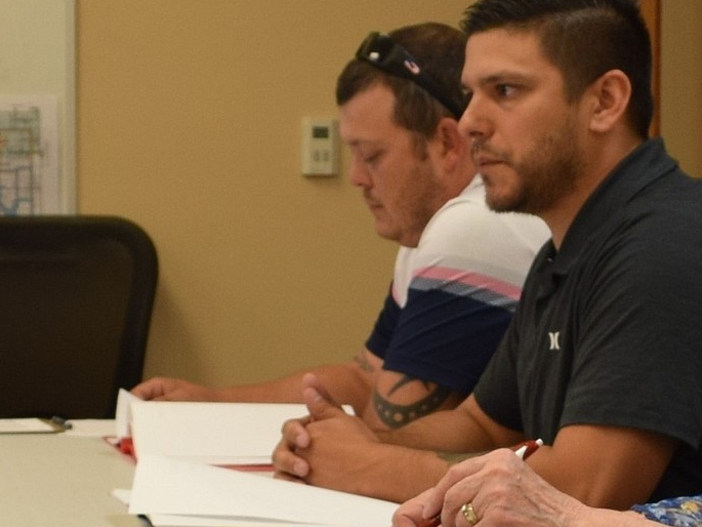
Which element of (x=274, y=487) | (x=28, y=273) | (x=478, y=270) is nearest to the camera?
(x=274, y=487)

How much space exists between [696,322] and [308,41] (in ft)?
13.8

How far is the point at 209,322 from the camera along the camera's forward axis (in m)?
7.28

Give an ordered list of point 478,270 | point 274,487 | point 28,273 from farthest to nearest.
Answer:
point 28,273 → point 478,270 → point 274,487

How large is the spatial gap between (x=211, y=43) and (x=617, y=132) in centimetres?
355

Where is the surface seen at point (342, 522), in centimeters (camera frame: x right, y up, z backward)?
(-1, -29, -328)

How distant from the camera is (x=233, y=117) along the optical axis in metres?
7.27

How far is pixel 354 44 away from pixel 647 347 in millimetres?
4251

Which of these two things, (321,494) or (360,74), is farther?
(360,74)

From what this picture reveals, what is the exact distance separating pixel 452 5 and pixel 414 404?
3204mm

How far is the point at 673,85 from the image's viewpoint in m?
7.39

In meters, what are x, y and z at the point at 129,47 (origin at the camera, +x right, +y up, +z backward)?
(-0.55, 0.54, -7.15)

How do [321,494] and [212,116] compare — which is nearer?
[321,494]

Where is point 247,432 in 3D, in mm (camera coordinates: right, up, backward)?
(-156, -255, -4356)

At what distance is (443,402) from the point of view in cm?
445

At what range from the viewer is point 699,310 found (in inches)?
127

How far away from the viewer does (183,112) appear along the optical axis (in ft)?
23.7

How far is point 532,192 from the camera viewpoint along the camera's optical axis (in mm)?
3755

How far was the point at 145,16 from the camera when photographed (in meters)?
7.16

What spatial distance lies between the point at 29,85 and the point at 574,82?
3412mm

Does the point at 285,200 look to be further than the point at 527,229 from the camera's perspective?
Yes

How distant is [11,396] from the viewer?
21.9 ft

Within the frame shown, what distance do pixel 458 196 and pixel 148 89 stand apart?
243 cm
